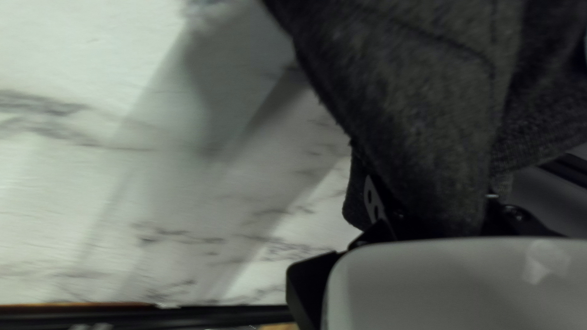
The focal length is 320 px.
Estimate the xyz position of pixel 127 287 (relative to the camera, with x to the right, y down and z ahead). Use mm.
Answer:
(-134, 103, 273)

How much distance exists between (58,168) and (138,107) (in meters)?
0.058

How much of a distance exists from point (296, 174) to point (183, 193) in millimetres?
115

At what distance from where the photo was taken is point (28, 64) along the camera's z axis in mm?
156

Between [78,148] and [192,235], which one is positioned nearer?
[78,148]

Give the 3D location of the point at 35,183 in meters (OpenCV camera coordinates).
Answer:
(-0.146, 0.010, 0.187)

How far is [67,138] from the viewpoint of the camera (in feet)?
0.603

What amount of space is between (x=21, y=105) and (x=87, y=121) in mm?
30

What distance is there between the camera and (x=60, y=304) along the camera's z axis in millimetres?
243

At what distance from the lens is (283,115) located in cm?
27.0

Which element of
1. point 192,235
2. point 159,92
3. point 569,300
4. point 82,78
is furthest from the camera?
point 192,235

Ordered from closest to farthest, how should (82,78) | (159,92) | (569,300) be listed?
(569,300) < (82,78) < (159,92)

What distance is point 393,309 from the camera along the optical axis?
6.3 centimetres

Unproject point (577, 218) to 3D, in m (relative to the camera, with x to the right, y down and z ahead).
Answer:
(0.497, 0.090, 0.551)

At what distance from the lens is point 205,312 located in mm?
354

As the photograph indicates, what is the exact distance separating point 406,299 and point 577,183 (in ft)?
2.269

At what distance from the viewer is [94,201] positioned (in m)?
0.214

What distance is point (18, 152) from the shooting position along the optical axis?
17.4 cm

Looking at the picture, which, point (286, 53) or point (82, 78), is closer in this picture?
point (82, 78)

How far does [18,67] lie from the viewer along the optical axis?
154 millimetres

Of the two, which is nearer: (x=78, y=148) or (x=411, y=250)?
(x=411, y=250)

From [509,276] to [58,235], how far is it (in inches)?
9.67

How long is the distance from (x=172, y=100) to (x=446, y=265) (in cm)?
18.5
